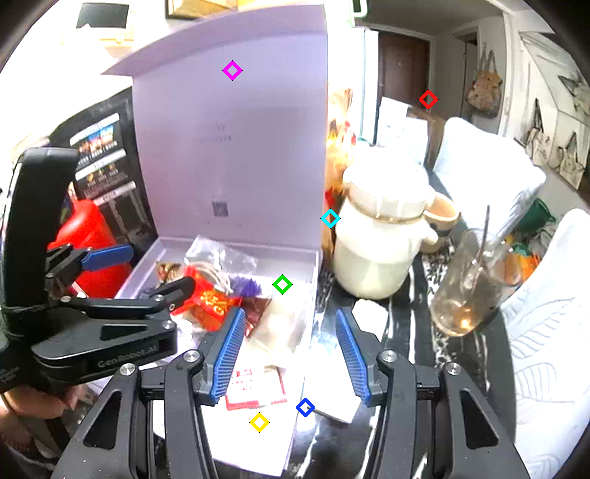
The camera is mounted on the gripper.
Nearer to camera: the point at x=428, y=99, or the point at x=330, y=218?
the point at x=330, y=218
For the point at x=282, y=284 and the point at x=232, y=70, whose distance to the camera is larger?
the point at x=282, y=284
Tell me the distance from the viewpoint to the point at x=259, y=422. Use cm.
approx. 16.4 centimetres
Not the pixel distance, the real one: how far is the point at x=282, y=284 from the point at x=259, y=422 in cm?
approx. 16.5 centimetres
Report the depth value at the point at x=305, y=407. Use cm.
approx. 17.7 centimetres
